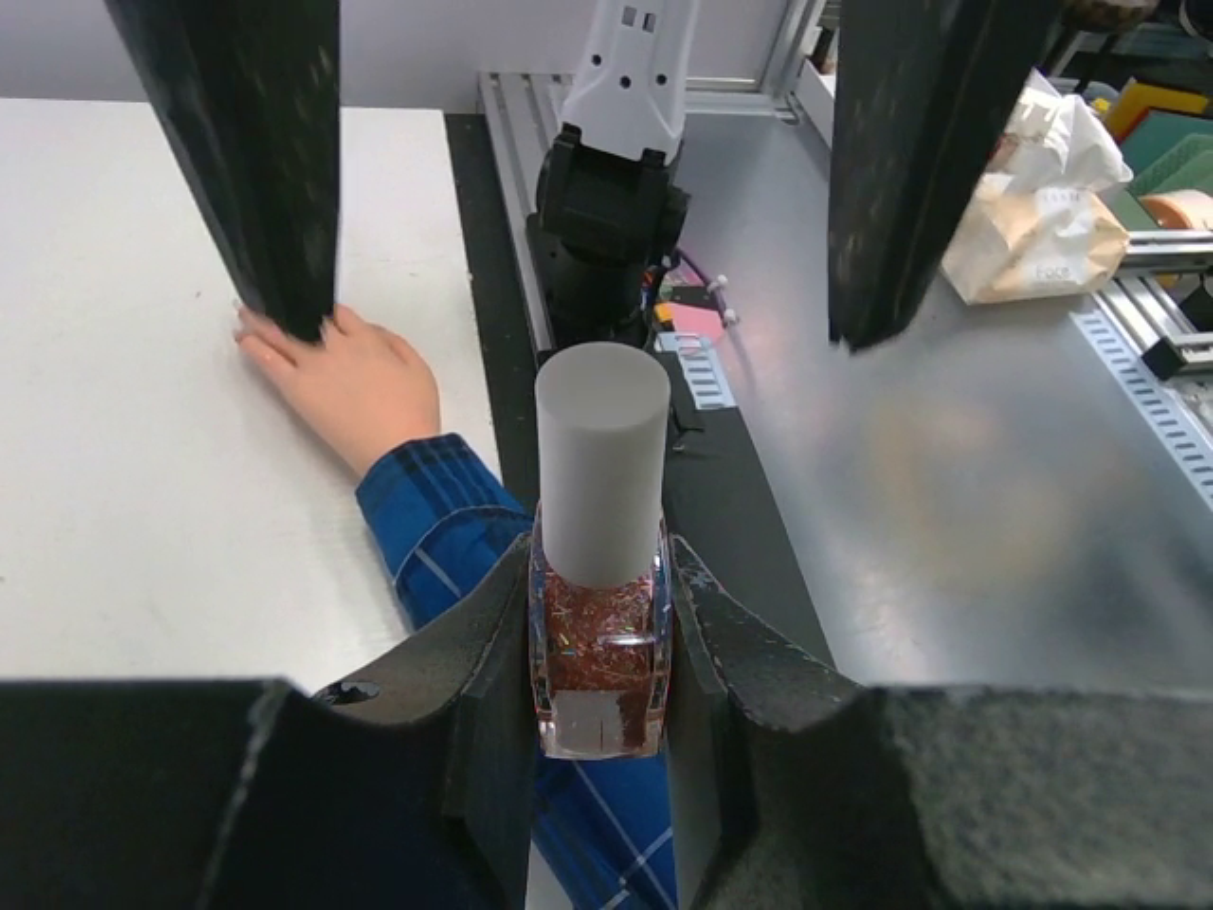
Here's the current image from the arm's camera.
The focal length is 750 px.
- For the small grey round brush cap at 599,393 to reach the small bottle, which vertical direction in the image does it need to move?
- down
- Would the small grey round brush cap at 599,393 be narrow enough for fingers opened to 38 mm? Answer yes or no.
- yes
